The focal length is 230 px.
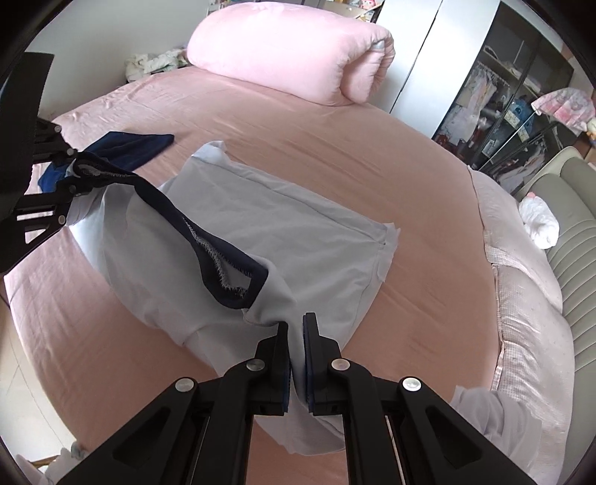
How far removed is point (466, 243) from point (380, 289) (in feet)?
1.03

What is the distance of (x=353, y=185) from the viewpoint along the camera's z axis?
1.322 ft

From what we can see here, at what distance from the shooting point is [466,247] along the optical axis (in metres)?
0.41

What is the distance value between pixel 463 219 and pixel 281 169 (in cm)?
47.1

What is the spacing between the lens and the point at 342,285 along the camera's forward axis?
0.853 feet

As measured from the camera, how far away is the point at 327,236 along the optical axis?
30.5 centimetres

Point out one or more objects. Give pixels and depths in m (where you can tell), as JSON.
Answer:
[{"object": "large rolled pink duvet", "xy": [291, 52]}, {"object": "navy garment", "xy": [130, 146], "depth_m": 0.318}, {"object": "wardrobe", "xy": [428, 63]}, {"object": "collar", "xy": [209, 243]}]

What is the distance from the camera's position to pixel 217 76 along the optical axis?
2.280ft

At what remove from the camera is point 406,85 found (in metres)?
1.33

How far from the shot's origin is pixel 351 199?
376 millimetres

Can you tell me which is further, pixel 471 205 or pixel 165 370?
pixel 471 205

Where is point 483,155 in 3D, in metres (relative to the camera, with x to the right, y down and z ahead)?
(1.579, -0.875, 1.326)

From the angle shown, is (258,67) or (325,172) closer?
(325,172)

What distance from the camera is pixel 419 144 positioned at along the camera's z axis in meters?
0.73

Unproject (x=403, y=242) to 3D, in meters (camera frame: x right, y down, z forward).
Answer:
(0.172, -0.027, 0.350)

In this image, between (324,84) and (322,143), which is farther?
(324,84)

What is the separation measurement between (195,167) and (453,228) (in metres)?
0.54

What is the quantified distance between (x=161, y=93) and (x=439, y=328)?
966mm
